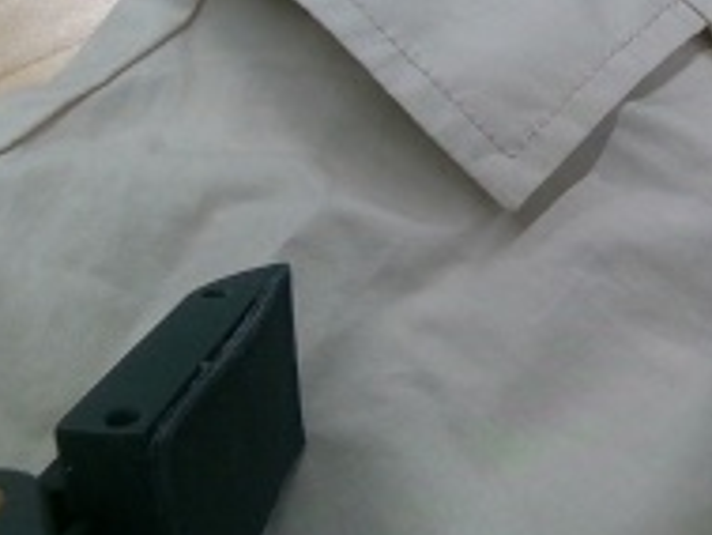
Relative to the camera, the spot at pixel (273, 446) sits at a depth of 86 mm.
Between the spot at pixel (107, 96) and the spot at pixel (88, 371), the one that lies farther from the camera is the spot at pixel (107, 96).
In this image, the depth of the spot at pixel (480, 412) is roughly 100 mm.
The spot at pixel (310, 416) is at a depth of 104 mm.
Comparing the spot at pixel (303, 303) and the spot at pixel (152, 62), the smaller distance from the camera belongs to the spot at pixel (303, 303).
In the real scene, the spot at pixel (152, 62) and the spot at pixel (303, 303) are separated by 54 mm, point to point.
